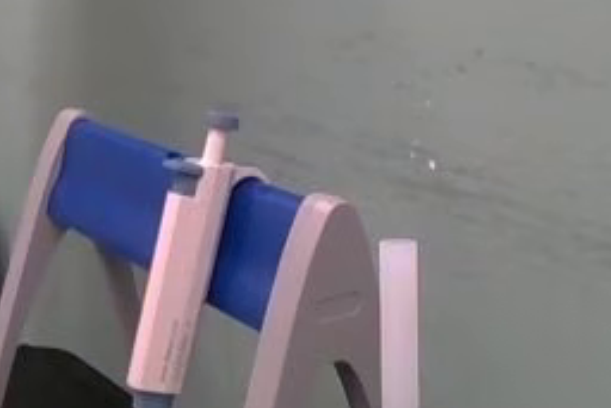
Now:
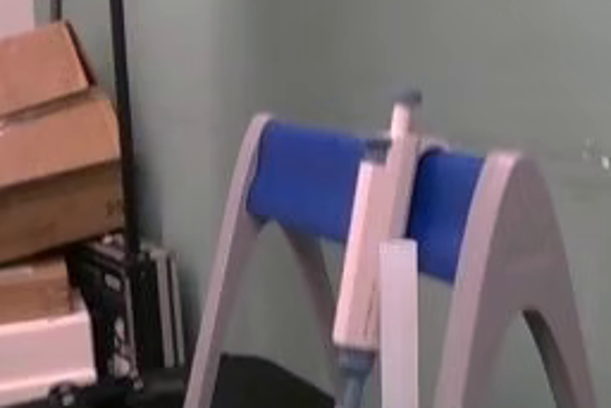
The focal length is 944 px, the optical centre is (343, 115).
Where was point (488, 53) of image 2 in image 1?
[321, 41]
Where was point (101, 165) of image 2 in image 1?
out of view
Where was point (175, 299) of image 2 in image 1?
out of view
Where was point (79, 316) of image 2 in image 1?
out of view
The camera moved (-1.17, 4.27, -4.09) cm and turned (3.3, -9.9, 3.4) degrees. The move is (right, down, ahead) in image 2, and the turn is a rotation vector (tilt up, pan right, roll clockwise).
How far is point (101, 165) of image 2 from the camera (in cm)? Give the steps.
Same point in image 1: out of view, so can't triangulate
Depth by eye ≈ 190.8 cm
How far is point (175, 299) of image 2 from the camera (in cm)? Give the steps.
Same point in image 1: out of view, so can't triangulate
Depth by eye ≈ 185.4 cm
